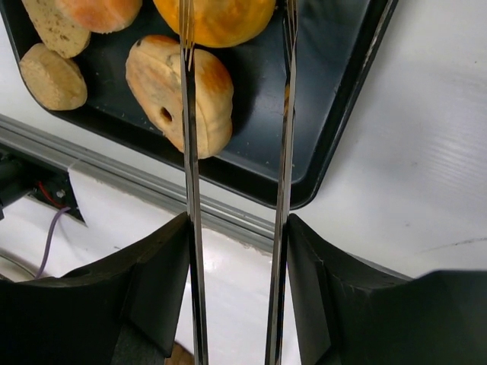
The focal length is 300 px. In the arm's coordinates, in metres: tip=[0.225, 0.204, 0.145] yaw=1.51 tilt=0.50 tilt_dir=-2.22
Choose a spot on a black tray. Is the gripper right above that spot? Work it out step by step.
Black tray: at (340, 32)
Going straight down, the gripper lands at: (309, 123)
Gap right in the image ≈ 0.015 m
Gap up in the image ≈ 0.070 m
Image right, in the arm's axes = (cos(yaw), sin(yaw)) = (cos(1.51), sin(1.51)) = (0.061, 0.998)
Image up, in the arm's axes = (-sin(yaw), cos(yaw)) = (-0.998, 0.061)
Move = gap right * image right + gap up * image up = 0.015 * (0.061, 0.998) + 0.070 * (-0.998, 0.061) = (-0.069, 0.019) m
Target = tip + move = (0.225, 0.204) + (-0.069, 0.019) = (0.156, 0.223) m
Distance to move = sqrt((-0.069)^2 + 0.019^2) = 0.072 m
Lined up (within 0.02 m)? 0.072 >= 0.02, so no
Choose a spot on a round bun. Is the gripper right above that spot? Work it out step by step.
Round bun: at (227, 23)
Going straight down, the gripper lands at: (309, 123)
Gap right in the image ≈ -0.052 m
Gap up in the image ≈ 0.076 m
Image right, in the arm's axes = (cos(yaw), sin(yaw)) = (cos(1.51), sin(1.51)) = (0.061, 0.998)
Image up, in the arm's axes = (-sin(yaw), cos(yaw)) = (-0.998, 0.061)
Move = gap right * image right + gap up * image up = -0.052 * (0.061, 0.998) + 0.076 * (-0.998, 0.061) = (-0.079, -0.047) m
Target = tip + move = (0.225, 0.204) + (-0.079, -0.047) = (0.146, 0.157) m
Distance to move = sqrt((-0.079)^2 + (-0.047)^2) = 0.092 m
Lined up (within 0.02 m)? 0.092 >= 0.02, so no
